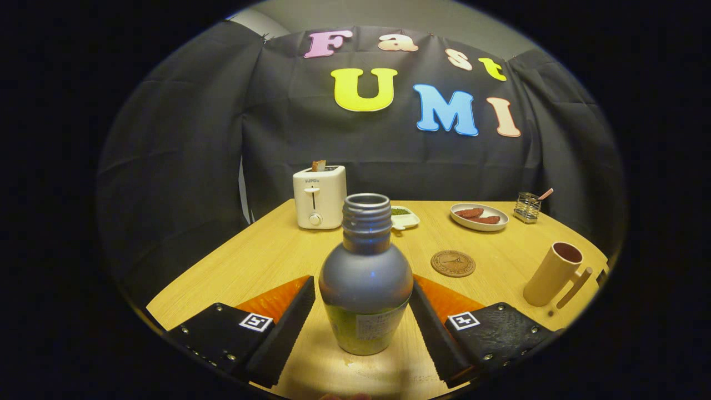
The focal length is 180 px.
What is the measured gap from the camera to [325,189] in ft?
1.346

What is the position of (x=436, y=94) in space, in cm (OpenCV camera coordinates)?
(36.9, -63.3, 66.5)

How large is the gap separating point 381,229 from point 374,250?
1.5 cm

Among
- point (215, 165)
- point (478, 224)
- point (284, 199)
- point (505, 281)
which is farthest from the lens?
point (284, 199)

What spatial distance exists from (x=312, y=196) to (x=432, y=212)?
0.395 meters

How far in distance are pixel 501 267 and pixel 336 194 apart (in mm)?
411

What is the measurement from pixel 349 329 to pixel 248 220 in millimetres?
890

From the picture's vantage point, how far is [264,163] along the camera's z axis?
0.735 meters

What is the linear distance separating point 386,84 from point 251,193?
890mm

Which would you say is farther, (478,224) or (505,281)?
(478,224)

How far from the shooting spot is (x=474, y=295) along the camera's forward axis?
209 mm

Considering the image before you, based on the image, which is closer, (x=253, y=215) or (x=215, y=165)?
(x=215, y=165)

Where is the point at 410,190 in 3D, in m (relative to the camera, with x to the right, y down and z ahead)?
(0.221, -0.087, 0.787)

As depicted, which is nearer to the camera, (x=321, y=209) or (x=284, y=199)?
(x=321, y=209)

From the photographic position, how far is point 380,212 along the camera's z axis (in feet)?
0.307

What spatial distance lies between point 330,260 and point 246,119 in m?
0.931

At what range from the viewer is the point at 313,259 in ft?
1.100

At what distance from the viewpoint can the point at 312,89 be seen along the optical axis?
642mm

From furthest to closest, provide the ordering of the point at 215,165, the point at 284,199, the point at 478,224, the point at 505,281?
the point at 284,199 → the point at 215,165 → the point at 478,224 → the point at 505,281

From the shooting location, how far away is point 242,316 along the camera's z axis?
0.212 ft

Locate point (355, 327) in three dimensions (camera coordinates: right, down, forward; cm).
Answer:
(-0.4, 9.6, 10.0)

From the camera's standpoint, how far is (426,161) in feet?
2.473

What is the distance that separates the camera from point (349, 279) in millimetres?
95
